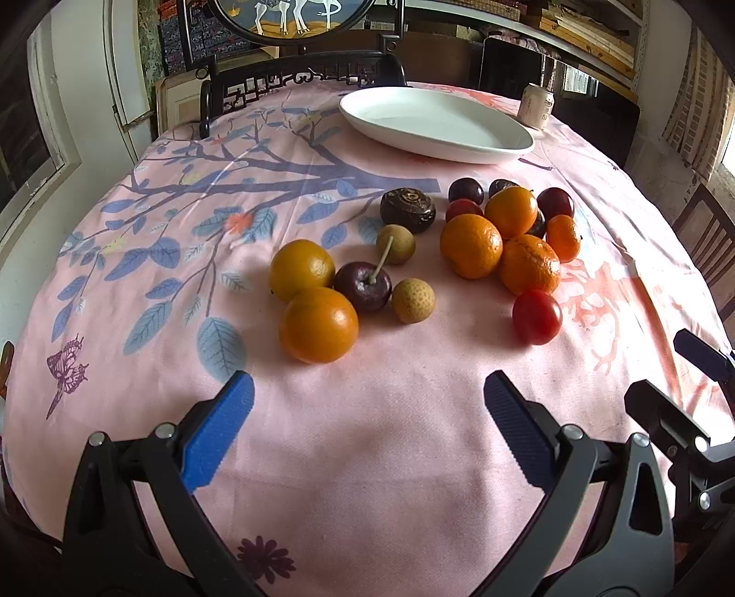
1. Tell me the distance between the camera and the surface at column 458, row 429. Report lengths in centimetres.
About 11.8 cm.
2. is the surface at column 359, row 195 behind the surface at column 546, row 347 depth-wise
Reply YES or NO.
YES.
3. What distance is the surface at column 469, row 137 from the camera at in centimetres?
It's 31.8 cm away.
4. In this picture, how far from the camera is the surface at column 420, row 511 in centimetres?
Estimated at 9.4 cm.
5. Taking depth into account, what's the distance between the surface at column 546, row 347 and the surface at column 420, row 511 in centimetres?
About 11.8 cm.
6. Does the camera see the surface at column 456, row 321 from a shorter distance than the surface at column 533, row 426? Reply YES or NO.
NO.
7. Could you work out the distance between the surface at column 456, row 321 and the surface at column 533, row 426 in centimetres?
Roughly 9.1 cm.
